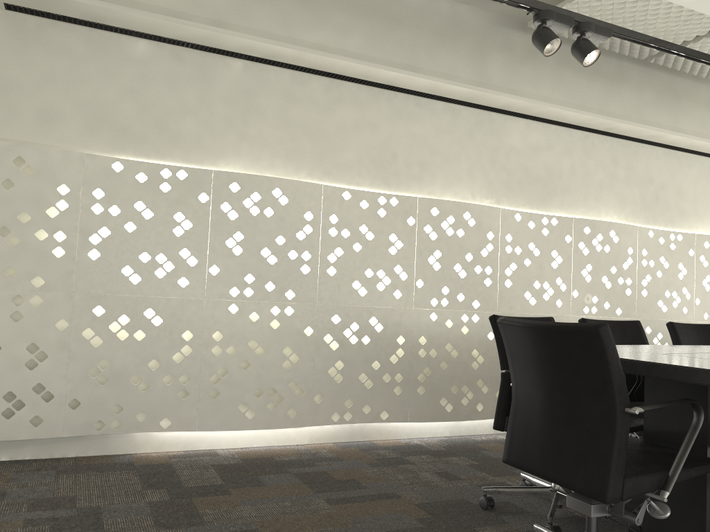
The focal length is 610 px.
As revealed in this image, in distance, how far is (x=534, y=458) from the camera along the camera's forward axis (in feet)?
5.76

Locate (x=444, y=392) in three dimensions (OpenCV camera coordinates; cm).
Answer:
(52, 74, 361)

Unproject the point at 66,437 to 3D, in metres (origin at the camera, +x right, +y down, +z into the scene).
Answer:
(-1.33, 0.79, 2.84)

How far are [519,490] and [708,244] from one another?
3.18 meters

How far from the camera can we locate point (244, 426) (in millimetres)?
3098

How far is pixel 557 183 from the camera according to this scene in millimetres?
4108

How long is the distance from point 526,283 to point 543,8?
1767 millimetres

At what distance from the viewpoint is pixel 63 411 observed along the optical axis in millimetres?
2779

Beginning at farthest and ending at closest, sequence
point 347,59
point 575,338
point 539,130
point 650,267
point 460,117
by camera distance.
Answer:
point 650,267 > point 539,130 > point 460,117 > point 347,59 > point 575,338

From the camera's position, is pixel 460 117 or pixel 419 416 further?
pixel 460 117

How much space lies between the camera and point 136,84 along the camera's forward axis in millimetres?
3016

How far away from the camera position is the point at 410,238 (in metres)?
3.56

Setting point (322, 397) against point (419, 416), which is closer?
point (322, 397)

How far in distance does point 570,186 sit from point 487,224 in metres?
0.80

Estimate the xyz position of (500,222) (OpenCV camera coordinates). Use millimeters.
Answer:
(909, -274, 3831)

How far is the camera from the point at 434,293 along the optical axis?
3626 millimetres

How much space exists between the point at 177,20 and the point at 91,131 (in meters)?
0.66

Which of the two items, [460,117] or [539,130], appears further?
[539,130]

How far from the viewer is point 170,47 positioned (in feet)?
10.1

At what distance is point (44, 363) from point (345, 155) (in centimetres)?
185

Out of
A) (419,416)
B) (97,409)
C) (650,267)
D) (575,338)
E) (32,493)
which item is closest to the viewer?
(575,338)

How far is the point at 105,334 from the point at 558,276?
108 inches

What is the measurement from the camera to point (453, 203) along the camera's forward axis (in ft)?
12.0
